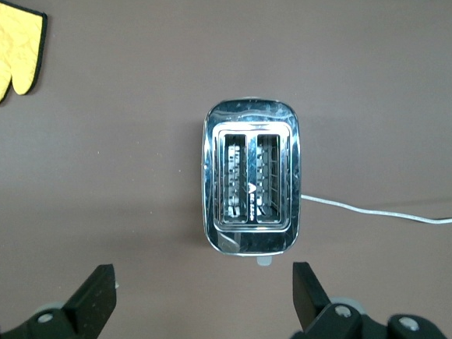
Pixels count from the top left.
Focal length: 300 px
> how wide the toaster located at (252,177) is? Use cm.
15.6
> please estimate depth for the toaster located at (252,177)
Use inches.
18.6
